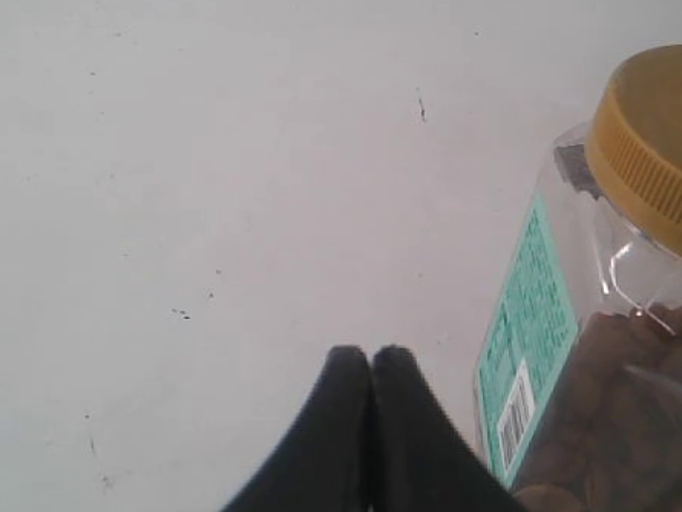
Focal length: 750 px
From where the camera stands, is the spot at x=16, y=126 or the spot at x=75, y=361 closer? spot at x=75, y=361
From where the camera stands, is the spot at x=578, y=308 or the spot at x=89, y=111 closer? spot at x=578, y=308
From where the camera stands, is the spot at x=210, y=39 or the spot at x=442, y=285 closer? spot at x=442, y=285
